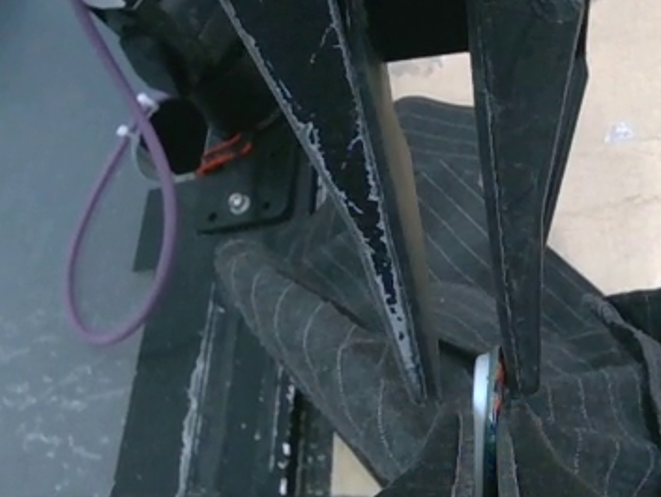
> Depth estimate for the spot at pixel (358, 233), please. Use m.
0.149 m
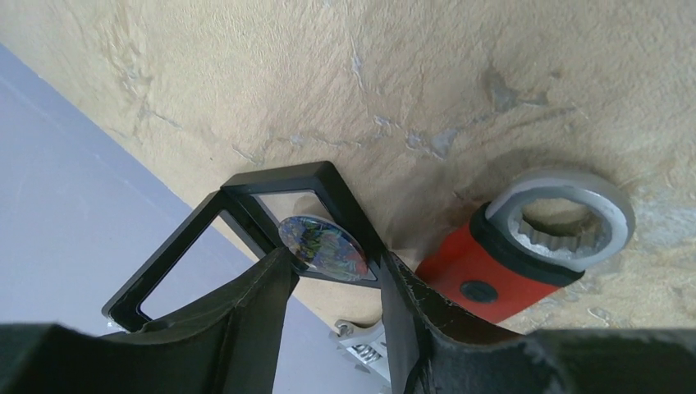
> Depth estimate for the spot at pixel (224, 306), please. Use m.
0.085 m
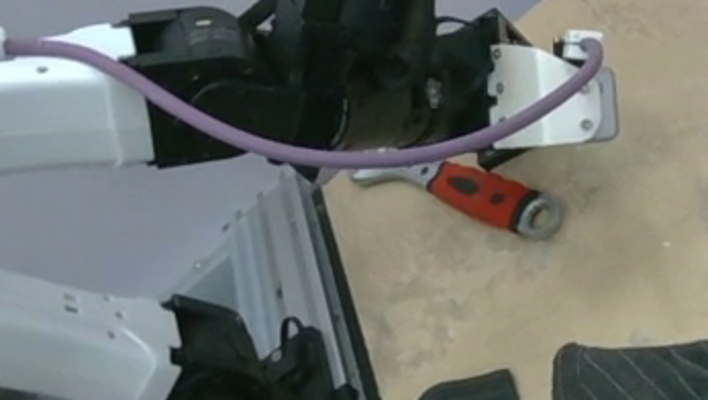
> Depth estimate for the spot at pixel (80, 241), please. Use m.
0.864 m
